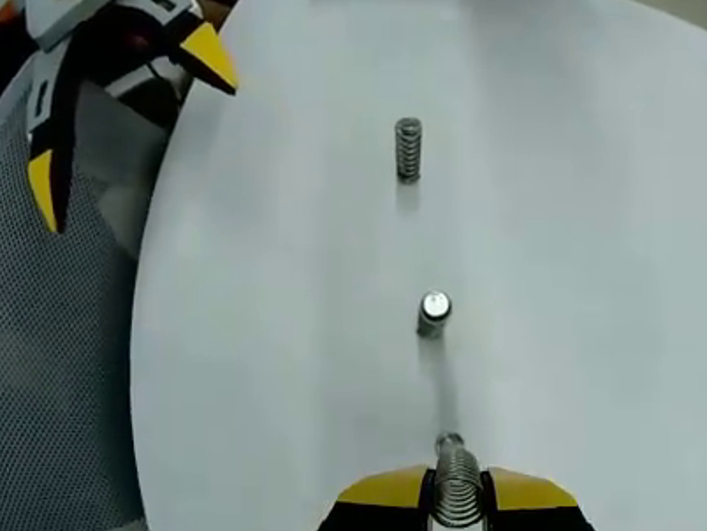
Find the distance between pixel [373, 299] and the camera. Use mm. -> Approx. 228 mm
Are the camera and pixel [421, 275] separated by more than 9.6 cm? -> Yes
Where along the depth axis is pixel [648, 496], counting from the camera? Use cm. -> Approx. 15 cm
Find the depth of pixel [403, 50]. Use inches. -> Approx. 12 in
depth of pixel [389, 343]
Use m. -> Approx. 0.22 m
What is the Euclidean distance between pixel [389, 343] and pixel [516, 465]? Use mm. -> Approx. 107 mm
